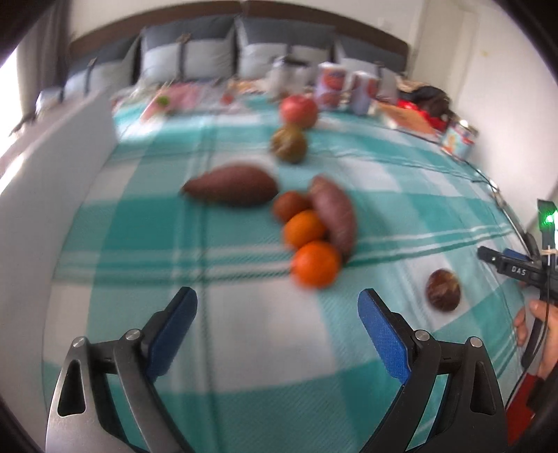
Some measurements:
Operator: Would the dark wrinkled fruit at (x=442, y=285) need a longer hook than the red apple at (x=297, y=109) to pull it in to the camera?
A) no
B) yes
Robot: A
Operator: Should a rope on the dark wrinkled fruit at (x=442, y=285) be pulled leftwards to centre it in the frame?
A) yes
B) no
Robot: A
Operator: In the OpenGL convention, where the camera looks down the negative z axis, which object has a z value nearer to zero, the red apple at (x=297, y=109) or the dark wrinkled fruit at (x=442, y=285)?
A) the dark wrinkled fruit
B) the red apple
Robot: A
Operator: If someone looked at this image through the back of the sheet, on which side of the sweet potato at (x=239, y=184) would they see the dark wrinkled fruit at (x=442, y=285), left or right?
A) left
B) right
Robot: A
